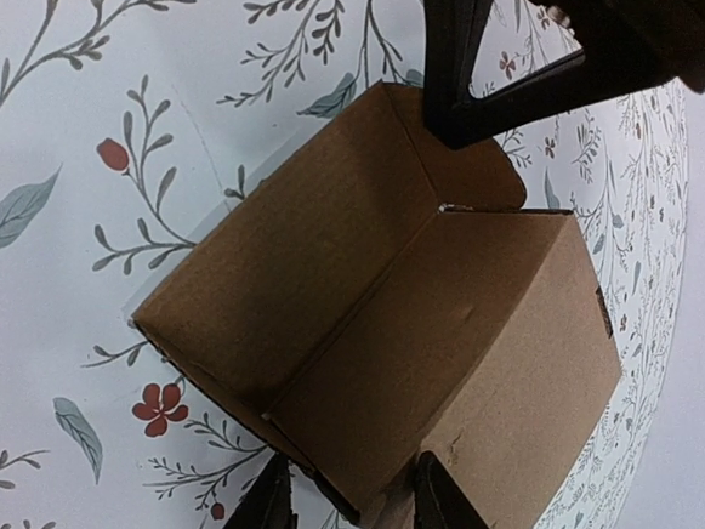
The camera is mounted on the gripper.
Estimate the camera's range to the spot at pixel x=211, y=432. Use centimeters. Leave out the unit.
12.5

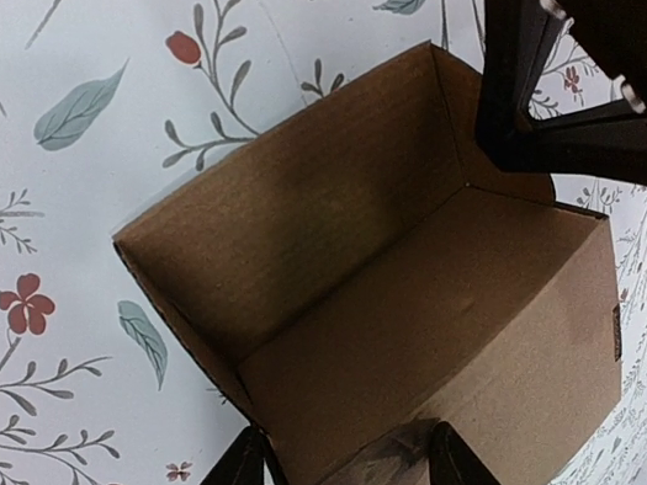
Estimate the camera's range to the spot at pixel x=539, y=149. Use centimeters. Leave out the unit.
9.5

